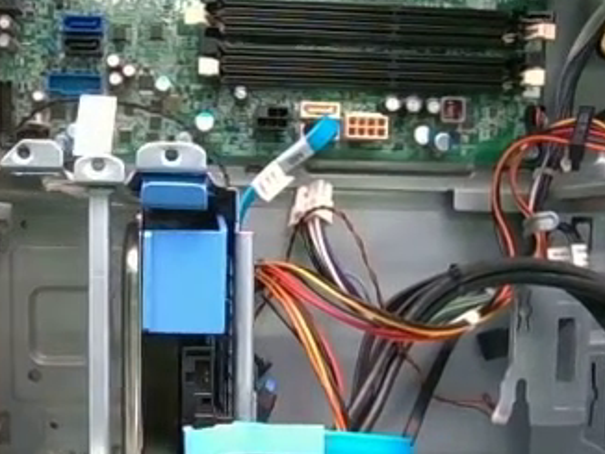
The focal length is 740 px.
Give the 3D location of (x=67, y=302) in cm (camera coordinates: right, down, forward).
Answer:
(-10.8, 3.5, 32.9)

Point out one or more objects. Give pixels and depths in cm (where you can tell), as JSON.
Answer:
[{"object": "blue ribbon cable", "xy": [296, 445]}, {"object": "metal drive cage", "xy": [45, 434], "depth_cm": 32.5}, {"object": "disk", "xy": [186, 382], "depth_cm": 18.9}]

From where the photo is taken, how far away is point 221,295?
0.186 meters

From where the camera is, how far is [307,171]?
1.130 ft

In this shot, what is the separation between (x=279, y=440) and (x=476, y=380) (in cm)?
20.5

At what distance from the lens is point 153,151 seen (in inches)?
7.12

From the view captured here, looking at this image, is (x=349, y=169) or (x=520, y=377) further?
(x=349, y=169)

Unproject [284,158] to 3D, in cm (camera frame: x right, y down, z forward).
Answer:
(-0.7, -2.6, 28.0)

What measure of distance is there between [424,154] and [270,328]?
0.352 feet

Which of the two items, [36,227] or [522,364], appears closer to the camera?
[522,364]

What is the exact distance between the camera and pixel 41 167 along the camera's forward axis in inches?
7.10

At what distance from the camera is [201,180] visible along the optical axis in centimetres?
18.5

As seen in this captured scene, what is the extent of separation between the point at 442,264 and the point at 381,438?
0.179 m

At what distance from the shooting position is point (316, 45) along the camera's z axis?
1.085 feet

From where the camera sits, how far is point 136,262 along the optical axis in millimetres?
190

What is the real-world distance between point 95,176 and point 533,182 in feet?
0.734

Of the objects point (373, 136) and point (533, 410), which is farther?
point (373, 136)

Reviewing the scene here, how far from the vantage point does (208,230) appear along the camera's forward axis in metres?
0.192
